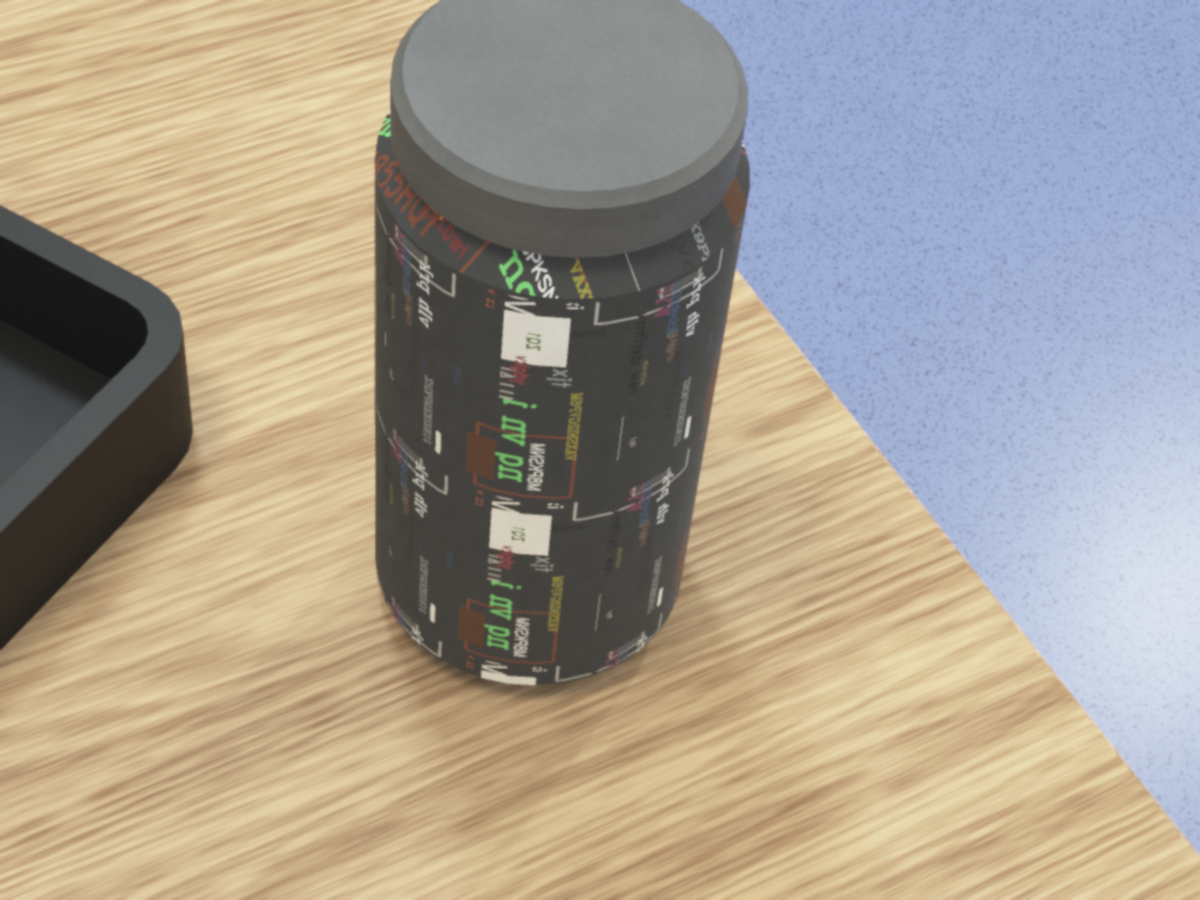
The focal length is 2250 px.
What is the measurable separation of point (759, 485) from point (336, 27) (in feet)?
0.598

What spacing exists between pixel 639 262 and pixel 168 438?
152mm

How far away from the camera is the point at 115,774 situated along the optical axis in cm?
44.4

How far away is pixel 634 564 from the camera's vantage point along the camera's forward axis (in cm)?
43.7

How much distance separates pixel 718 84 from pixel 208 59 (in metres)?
0.240

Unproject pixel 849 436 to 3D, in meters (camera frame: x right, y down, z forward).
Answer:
(0.057, -0.003, 0.515)

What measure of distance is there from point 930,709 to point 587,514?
98mm

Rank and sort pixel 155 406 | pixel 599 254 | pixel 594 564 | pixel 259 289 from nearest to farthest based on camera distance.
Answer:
1. pixel 599 254
2. pixel 594 564
3. pixel 155 406
4. pixel 259 289

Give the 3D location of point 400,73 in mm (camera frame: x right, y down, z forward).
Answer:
(-33, -63, 374)

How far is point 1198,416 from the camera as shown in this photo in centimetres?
137.1

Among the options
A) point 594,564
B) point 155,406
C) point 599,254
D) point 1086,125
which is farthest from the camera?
point 1086,125

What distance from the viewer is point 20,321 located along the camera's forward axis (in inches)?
20.08

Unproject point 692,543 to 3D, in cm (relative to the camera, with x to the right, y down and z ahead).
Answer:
(2.0, 2.0, 49.2)

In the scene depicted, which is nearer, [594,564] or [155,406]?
[594,564]

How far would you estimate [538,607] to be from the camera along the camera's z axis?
1.435 ft

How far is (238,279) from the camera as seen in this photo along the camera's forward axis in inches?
20.96

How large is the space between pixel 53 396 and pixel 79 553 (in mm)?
46

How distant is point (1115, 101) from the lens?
155.3cm

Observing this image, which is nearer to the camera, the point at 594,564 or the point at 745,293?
the point at 594,564

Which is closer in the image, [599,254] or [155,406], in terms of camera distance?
[599,254]

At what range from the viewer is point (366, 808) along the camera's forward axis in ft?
1.456

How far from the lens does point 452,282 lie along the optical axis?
1.232 ft

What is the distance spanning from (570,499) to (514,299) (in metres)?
0.053
